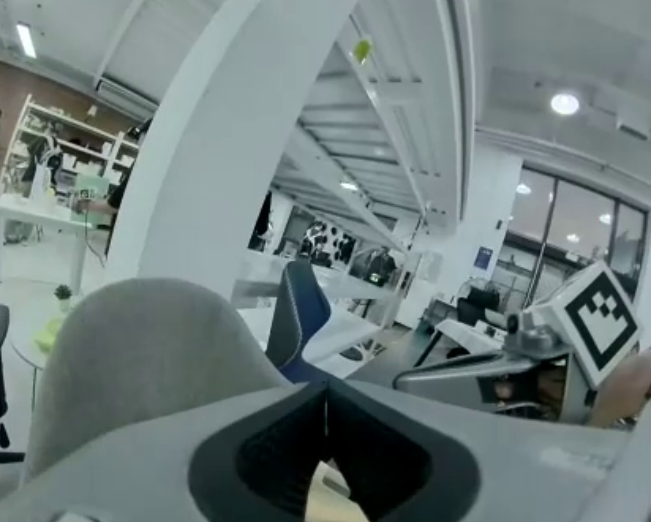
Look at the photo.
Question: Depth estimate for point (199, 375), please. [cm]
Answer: That's 32.5 cm.

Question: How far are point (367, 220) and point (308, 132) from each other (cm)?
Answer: It's about 73.3 cm.

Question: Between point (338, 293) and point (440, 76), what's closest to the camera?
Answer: Going with point (338, 293).

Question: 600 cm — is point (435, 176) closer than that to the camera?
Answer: yes

